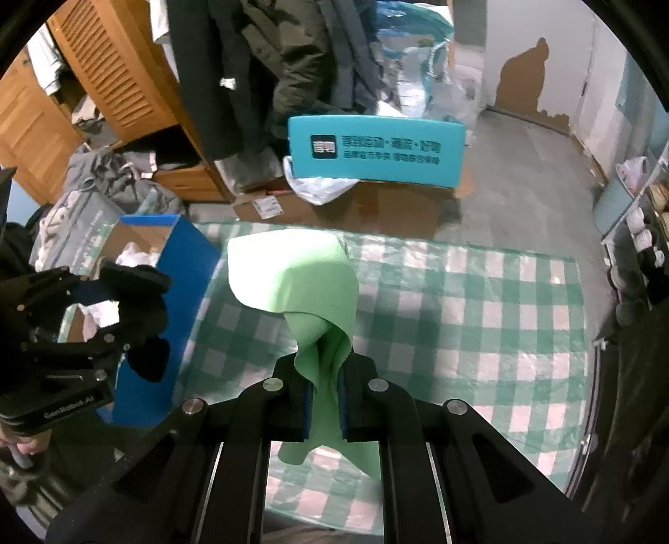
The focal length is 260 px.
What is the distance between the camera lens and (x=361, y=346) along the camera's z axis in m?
0.315

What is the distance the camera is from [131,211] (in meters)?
0.801

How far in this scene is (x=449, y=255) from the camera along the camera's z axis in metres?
0.324

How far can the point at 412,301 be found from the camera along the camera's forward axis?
323 mm

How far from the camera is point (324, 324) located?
9.1cm

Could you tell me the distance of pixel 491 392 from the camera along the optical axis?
249 millimetres

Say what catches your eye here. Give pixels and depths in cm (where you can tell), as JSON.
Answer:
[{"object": "teal sign", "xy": [376, 151], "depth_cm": 44.4}, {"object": "wooden cabinet", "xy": [104, 84]}, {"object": "light green cloth", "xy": [297, 275], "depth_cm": 10.1}, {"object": "blue box", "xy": [183, 260], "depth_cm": 32.4}, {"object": "black cloth", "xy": [149, 359], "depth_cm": 14.5}]

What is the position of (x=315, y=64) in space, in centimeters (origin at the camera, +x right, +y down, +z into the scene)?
(-1.5, -35.6, 34.2)

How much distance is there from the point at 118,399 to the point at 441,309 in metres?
0.430

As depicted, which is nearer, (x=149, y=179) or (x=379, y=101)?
(x=379, y=101)

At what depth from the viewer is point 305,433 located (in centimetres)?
6.5

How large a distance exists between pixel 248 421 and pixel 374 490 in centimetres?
27.6

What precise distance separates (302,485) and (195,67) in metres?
0.785

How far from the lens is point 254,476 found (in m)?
0.042

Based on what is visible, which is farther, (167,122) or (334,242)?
(167,122)

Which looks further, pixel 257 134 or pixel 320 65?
pixel 257 134

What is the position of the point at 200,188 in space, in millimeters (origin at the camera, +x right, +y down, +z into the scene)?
(-501, -333, 923)

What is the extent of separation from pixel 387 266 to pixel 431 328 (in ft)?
0.334
